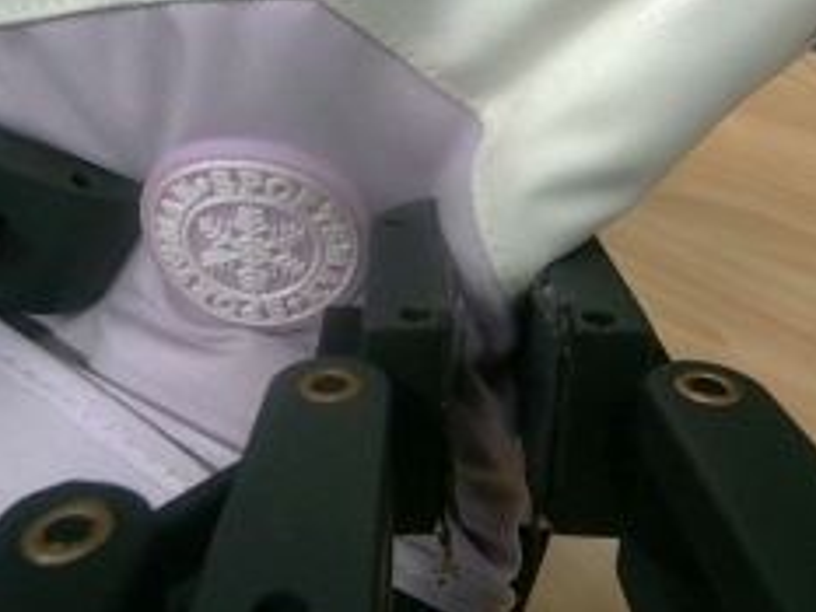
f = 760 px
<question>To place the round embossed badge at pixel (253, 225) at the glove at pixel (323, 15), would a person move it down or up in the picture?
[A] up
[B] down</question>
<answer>A</answer>
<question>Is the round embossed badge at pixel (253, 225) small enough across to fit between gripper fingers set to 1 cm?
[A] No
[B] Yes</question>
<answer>A</answer>
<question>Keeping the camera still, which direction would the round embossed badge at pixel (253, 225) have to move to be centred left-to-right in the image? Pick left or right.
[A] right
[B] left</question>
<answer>A</answer>
